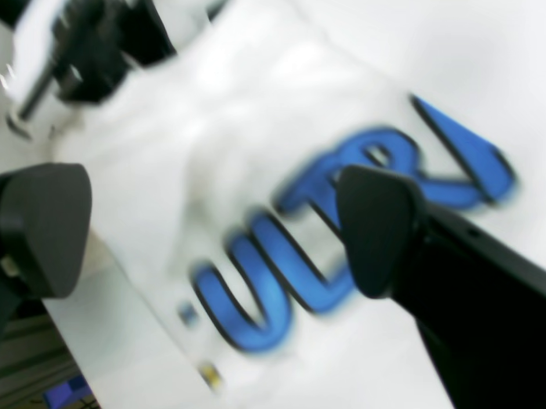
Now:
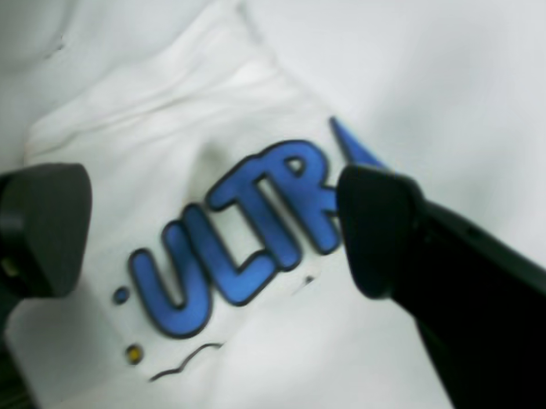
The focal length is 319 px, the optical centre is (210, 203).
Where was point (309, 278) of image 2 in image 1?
hidden
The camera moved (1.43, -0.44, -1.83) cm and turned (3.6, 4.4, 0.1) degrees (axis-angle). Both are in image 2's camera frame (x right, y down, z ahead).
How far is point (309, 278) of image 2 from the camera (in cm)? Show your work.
In image 1: hidden, so can't triangulate
Estimated depth ≈ 24.2 cm
